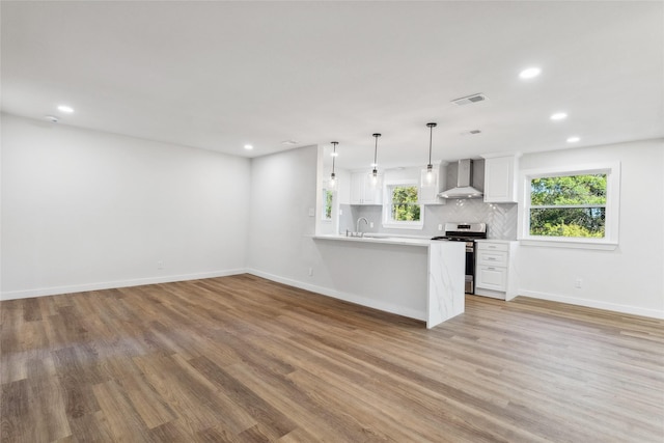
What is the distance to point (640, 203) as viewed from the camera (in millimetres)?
4465

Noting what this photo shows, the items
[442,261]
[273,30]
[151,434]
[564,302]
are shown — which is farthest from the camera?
[564,302]

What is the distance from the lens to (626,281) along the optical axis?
4.54 meters

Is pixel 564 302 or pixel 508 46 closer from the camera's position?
pixel 508 46

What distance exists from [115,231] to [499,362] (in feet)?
18.6

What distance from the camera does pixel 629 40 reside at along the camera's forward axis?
81.7 inches

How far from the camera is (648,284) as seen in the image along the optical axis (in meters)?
4.38

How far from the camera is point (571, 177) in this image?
17.0 feet

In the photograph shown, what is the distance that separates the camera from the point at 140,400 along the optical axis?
205cm

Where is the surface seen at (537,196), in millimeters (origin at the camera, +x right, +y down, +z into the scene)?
(3665, -443, 5477)

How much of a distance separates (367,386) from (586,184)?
201 inches

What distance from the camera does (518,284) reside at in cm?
546

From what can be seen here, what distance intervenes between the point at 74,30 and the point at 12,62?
1053 mm

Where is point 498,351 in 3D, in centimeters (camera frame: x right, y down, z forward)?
(163, 127, 302)

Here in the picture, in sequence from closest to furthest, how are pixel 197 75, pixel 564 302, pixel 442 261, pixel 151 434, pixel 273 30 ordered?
pixel 151 434 < pixel 273 30 < pixel 197 75 < pixel 442 261 < pixel 564 302

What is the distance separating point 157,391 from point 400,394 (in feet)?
5.67

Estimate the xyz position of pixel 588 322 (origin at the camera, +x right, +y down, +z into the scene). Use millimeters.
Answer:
(3361, 1317, 4027)

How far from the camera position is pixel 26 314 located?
12.0 ft

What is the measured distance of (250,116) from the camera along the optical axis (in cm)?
389

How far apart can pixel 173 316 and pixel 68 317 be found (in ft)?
3.81

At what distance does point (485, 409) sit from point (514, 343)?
4.79 ft

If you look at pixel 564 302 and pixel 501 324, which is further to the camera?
pixel 564 302

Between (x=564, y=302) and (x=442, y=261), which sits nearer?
(x=442, y=261)
